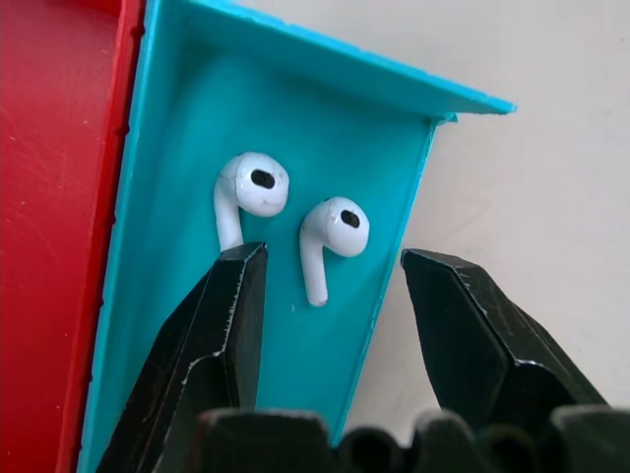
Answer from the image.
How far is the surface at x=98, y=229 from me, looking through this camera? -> 6.8 centimeters, roughly.
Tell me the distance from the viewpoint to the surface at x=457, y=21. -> The camera is 10.9 centimeters from the surface at x=457, y=21.
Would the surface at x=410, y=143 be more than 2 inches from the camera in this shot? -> Yes.
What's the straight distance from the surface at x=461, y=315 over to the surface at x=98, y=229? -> Roughly 6.7 centimeters.
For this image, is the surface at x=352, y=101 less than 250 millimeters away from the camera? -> Yes.
